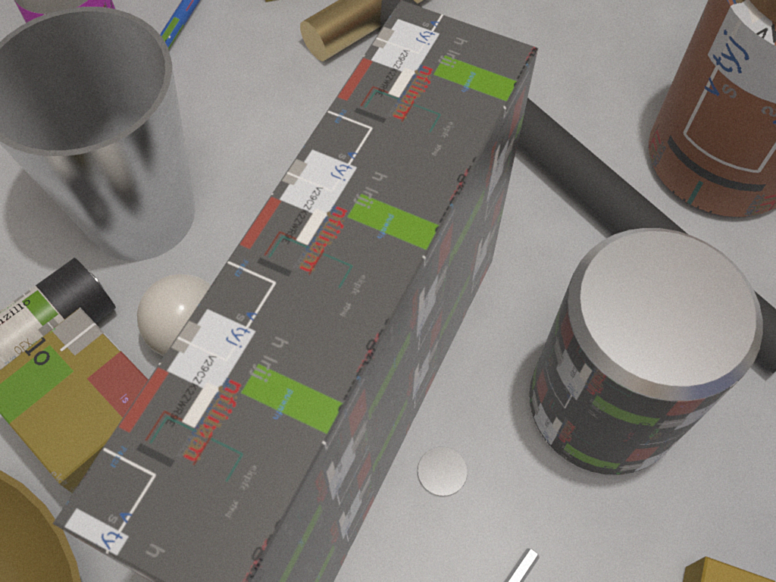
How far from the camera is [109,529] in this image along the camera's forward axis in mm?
226

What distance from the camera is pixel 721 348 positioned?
12.04 inches

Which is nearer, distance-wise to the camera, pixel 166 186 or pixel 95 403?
pixel 95 403

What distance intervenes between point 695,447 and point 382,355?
0.211 metres

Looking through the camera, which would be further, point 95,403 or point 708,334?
point 95,403

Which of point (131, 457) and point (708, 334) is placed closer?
point (131, 457)

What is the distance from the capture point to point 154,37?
37.8cm

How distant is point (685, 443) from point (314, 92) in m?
0.291

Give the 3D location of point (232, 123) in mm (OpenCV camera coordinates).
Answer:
(-93, -100, 495)

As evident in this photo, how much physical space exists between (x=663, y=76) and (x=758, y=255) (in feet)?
0.431

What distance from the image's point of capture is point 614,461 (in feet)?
1.220

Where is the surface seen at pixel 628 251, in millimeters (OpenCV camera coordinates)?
(95, -16, 325)

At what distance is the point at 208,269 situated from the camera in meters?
0.449

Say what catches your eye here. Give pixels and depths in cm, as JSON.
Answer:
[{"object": "coin", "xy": [442, 471], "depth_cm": 39.4}, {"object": "cup", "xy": [90, 102], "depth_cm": 42.8}]

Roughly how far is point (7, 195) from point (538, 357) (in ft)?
1.021

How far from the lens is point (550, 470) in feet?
1.300

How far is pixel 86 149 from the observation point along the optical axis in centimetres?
34.8

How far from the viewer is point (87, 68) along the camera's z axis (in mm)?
412
